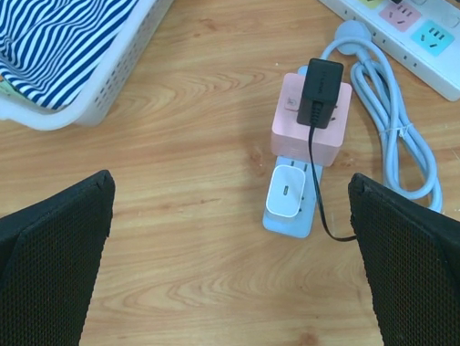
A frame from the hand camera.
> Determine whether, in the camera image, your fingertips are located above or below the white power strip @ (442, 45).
Below.
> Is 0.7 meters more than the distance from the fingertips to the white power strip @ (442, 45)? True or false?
True.
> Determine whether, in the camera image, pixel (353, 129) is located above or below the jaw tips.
Above.
